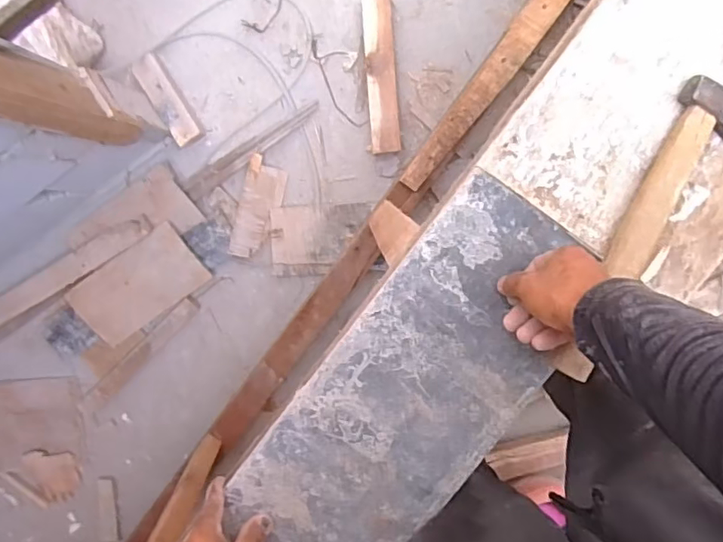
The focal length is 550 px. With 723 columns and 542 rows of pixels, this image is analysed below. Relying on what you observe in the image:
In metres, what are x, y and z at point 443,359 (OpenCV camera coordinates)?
(0.085, 0.092, 0.595)

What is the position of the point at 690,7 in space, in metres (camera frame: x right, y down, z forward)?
(0.315, -0.255, 0.542)

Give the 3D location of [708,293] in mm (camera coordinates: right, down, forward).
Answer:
(706, 43, 1188)

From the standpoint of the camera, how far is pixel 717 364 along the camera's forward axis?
1.108 ft

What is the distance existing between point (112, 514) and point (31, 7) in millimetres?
1142

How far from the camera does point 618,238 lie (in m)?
0.56

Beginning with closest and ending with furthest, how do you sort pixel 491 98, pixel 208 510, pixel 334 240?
pixel 208 510
pixel 491 98
pixel 334 240

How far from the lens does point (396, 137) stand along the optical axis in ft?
3.71

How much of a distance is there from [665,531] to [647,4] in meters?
0.47

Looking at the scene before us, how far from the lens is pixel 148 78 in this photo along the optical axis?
1.11 meters

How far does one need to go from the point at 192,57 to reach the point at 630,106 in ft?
2.95

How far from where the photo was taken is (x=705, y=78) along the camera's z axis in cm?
53.7

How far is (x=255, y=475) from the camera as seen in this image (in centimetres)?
61.3

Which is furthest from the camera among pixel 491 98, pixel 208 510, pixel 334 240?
pixel 334 240

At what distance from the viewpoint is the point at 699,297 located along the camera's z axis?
46.83 inches

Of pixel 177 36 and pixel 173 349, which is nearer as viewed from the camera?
pixel 177 36

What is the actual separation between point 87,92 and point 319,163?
486mm

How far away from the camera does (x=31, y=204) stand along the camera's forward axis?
1016 millimetres

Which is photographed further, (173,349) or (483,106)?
(173,349)

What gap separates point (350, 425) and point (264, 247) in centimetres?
66.6

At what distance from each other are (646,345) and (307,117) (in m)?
0.91

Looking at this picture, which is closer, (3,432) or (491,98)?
(491,98)

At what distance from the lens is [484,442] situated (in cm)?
61.2
